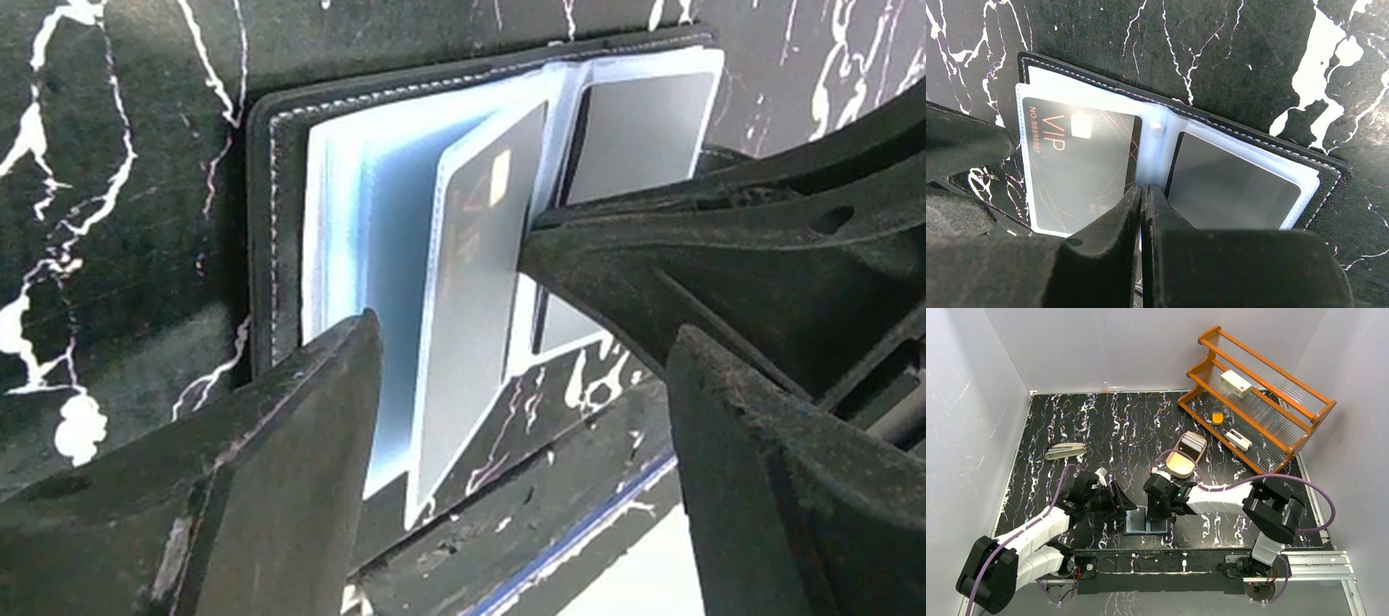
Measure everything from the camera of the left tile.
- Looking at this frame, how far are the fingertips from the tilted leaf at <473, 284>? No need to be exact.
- Approximately 4 cm.
